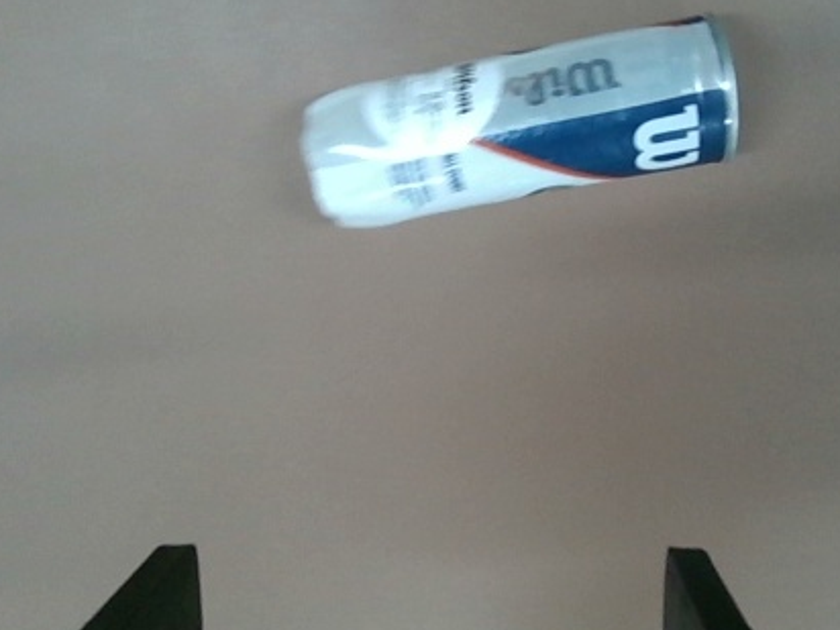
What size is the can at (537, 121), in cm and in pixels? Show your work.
Real span ~ 21.2 cm
Opposite edges: (307, 165), (734, 84)
Span in the image = sqrt((734 - 307)**2 + (165 - 84)**2) = 435 px
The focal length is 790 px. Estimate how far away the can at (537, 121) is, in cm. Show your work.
Depth = focal length * real span / span in the image = 790 * 21.2 / 435 = 38.5 cm
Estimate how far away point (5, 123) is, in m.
0.467
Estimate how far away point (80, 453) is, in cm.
53.4
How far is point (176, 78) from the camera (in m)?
0.454
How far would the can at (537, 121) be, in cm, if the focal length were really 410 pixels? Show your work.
Depth = focal length * real span / span in the image = 410 * 21.2 / 435 = 20.0 cm
